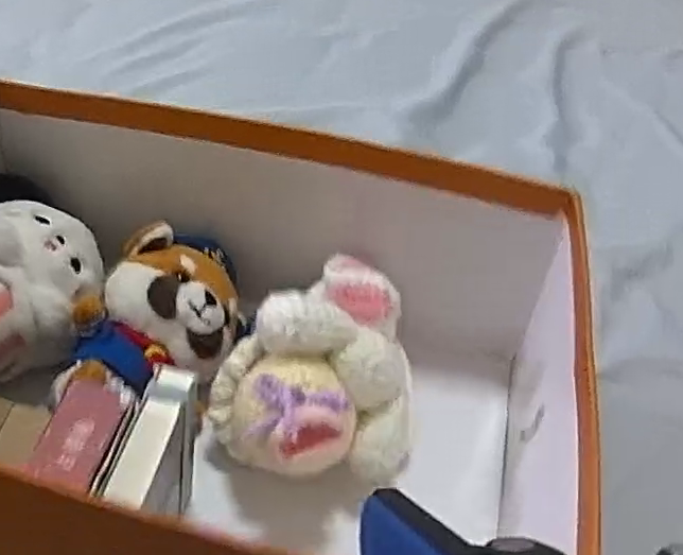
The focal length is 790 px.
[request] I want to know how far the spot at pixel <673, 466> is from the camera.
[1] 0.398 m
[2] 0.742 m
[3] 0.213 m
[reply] [1]
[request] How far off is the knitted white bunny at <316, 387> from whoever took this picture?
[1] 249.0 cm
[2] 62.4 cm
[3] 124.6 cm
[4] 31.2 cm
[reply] [4]
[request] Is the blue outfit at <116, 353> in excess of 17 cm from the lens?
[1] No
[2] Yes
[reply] [2]
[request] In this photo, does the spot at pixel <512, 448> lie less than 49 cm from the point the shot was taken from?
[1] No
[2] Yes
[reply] [2]
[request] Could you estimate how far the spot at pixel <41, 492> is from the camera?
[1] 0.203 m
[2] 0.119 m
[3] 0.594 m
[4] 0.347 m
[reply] [1]
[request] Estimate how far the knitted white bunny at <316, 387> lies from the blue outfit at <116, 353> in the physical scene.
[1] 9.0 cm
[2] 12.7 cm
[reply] [1]
